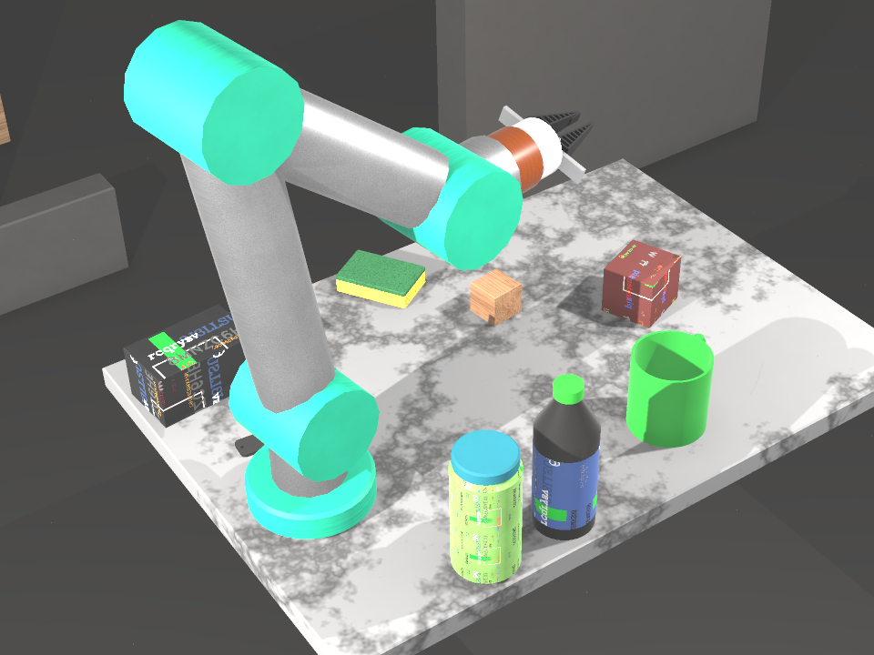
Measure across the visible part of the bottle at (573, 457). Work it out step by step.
Actual size ≈ 6.4 cm
Endpoints: (533, 456), (598, 458)
Size in the image = √((598 − 533)² + (458 − 456)²) = 65 px
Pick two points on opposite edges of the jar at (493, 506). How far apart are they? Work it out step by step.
Actual size ≈ 6.9 cm
Endpoints: (449, 506), (522, 506)
Size in the image = 522 − 449 = 73 px
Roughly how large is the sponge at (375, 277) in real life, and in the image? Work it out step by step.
Actual size ≈ 10.0 cm
Endpoints: (341, 269), (420, 289)
Size in the image = √((420 − 341)² + (289 − 269)²) = 81 px
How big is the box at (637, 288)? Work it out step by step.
Actual size ≈ 9.4 cm
Endpoints: (627, 319), (653, 246)
Size in the image = √((653 − 627)² + (319 − 246)²) = 77 px
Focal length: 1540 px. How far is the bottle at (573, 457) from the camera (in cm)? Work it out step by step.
Depth = focal length × actual size / size in the image = 1540 × 6.4 / 65 = 151.6 cm
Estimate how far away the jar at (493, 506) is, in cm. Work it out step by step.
Depth = focal length × actual size / size in the image = 1540 × 6.9 / 73 = 145.6 cm
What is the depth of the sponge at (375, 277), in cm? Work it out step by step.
Depth = focal length × actual size / size in the image = 1540 × 10.0 / 81 = 190.1 cm
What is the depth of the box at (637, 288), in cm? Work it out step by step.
Depth = focal length × actual size / size in the image = 1540 × 9.4 / 77 = 188.0 cm
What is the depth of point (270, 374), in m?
1.456
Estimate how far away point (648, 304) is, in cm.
180.7
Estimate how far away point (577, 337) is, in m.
1.818
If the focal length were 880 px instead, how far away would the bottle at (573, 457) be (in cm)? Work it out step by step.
Depth = focal length × actual size / size in the image = 880 × 6.4 / 65 = 86.6 cm
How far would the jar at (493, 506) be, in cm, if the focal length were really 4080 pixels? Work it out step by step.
Depth = focal length × actual size / size in the image = 4080 × 6.9 / 73 = 385.6 cm
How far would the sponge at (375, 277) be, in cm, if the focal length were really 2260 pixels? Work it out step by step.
Depth = focal length × actual size / size in the image = 2260 × 10.0 / 81 = 279.0 cm
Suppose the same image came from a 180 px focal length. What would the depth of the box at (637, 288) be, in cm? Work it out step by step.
Depth = focal length × actual size / size in the image = 180 × 9.4 / 77 = 22.0 cm
